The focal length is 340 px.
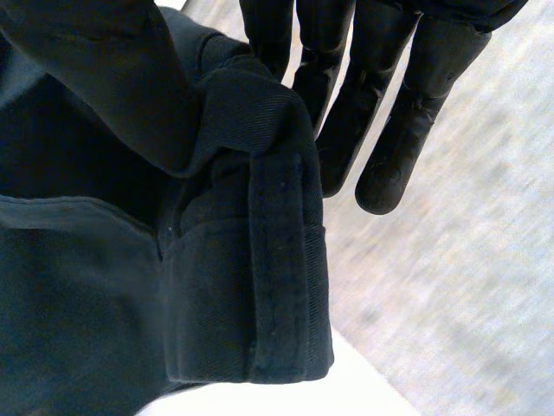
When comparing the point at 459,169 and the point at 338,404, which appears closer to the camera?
the point at 338,404

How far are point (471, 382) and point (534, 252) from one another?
22.8cm

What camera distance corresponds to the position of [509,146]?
1.758ft

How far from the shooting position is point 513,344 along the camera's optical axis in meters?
0.52

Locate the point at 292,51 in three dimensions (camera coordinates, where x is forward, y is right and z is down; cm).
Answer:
(70.5, 3.8, -31.9)

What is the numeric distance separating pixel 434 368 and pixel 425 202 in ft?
0.91

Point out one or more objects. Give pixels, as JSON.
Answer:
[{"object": "sewn strip", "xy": [277, 269]}]

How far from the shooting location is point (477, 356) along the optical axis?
1.768 feet

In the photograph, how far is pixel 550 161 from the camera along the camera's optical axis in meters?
0.51

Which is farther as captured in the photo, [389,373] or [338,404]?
[389,373]

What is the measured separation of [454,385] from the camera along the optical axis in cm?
55.0

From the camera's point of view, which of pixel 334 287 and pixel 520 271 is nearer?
pixel 520 271

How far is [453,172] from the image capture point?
56.8 centimetres

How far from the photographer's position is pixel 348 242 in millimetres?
638

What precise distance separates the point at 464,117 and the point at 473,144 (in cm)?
4.8

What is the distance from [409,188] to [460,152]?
0.10m

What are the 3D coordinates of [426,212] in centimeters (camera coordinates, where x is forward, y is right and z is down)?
(58.3, 26.1, 1.3)

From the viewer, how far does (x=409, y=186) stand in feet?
1.96
